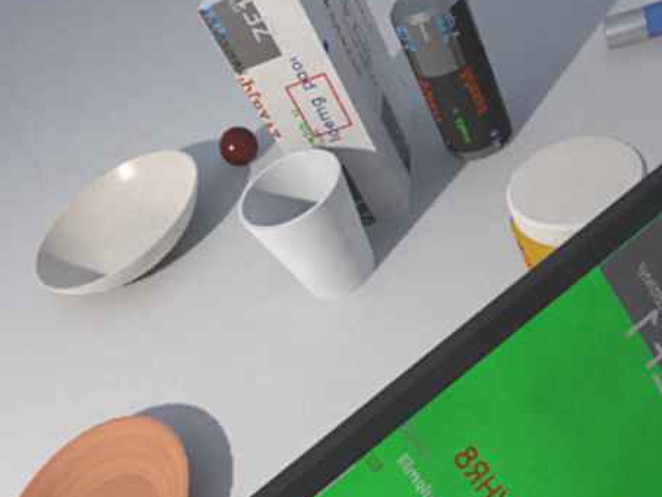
Range to the battery at pixel (640, 24)?
[a] 560mm [b] 333mm
a

Distance of the bowl at pixel (119, 224) from the lens?
[a] 378mm [b] 1427mm [c] 2774mm [d] 734mm
d

Is it the case that the spot at (85, 415) lies farther from the camera than the spot at (143, 480)?
[a] No [b] Yes
b

